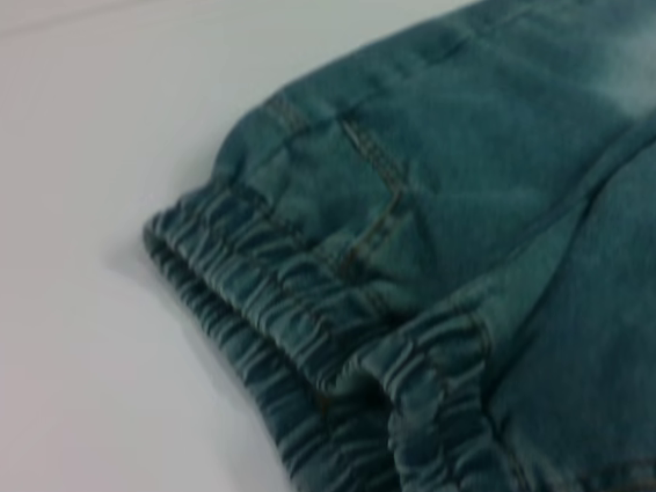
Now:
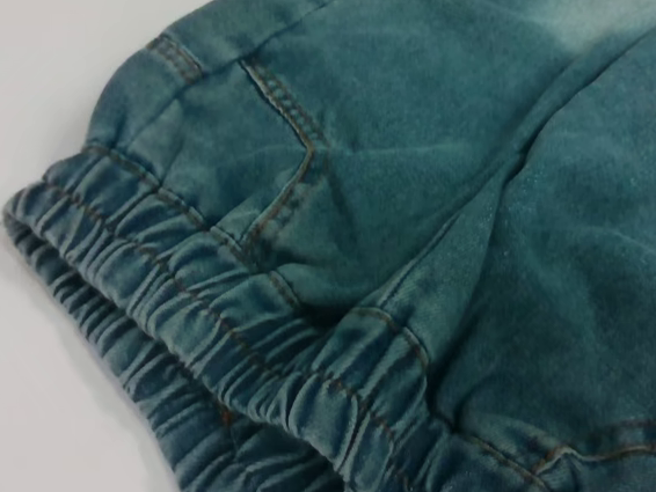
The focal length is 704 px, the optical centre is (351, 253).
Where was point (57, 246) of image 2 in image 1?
[187, 257]
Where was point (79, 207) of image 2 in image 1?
[205, 228]
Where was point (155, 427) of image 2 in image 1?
[263, 408]
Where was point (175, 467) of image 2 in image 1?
[279, 442]
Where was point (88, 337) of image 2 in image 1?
[209, 332]
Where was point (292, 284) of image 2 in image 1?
[382, 295]
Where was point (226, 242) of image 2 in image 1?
[326, 260]
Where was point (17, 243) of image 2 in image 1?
[153, 255]
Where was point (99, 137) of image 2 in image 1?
[222, 173]
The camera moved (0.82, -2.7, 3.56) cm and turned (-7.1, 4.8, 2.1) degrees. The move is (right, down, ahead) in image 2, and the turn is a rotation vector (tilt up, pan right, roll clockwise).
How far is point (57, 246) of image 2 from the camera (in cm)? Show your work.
Same point in image 1: (187, 257)
Lens distortion: small
Without the rotation = (187, 257) rotated by (7.1, -4.8, -2.1) degrees = (121, 176)
Parallax in y = 176 - 246 = -70 px
Pixels from centre = 176 - 253 = -77 px
Depth = (focal length × move down - pixels from centre × move ahead) / parallax = (704 × (-2.7) - (-77) × 3.56) / (-70) = (-1900.8 - (-274.12)) / (-70) = -1626.68 / (-70) = 23.2 cm
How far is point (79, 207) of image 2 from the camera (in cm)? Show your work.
Same point in image 1: (205, 228)
Lens distortion: small
Without the rotation = (205, 228) rotated by (7.1, -4.8, -2.1) degrees = (138, 145)
Parallax in y = 145 - 207 = -62 px
Pixels from centre = 145 - 253 = -108 px
Depth = (focal length × move down - pixels from centre × move ahead) / parallax = (704 × (-2.7) - (-108) × 3.56) / (-62) = (-1900.8 - (-384.48)) / (-62) = -1516.32 / (-62) = 24.5 cm
